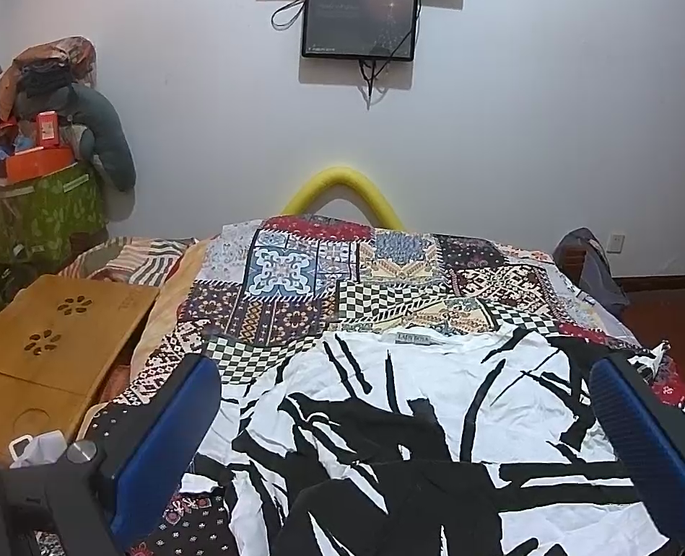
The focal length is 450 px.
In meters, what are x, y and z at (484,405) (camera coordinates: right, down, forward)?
(0.155, 0.147, 0.467)

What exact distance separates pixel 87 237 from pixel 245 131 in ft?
2.441

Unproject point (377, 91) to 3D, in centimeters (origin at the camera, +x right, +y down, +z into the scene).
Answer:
(11.7, -69.1, 154.1)

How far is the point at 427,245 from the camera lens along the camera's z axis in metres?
0.969

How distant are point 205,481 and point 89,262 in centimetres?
86.2

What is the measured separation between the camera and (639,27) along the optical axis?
4.441 feet

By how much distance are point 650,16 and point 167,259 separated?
208.4 cm

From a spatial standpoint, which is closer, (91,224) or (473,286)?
(473,286)

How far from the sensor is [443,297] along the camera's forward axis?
736 mm

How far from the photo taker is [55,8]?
4.485 ft

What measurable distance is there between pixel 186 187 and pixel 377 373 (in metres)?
1.447

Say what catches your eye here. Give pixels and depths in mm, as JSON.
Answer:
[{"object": "patchwork bedspread", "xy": [332, 280], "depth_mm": 839}, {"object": "bamboo lap desk", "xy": [36, 366], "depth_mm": 618}]

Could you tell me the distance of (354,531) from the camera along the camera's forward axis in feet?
0.935

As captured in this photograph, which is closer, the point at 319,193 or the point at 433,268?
the point at 433,268

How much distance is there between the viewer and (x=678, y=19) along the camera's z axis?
4.300 feet

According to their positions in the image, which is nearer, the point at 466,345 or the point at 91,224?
the point at 466,345

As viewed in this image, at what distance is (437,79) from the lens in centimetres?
151.3

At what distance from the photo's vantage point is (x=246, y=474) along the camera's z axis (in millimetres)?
398
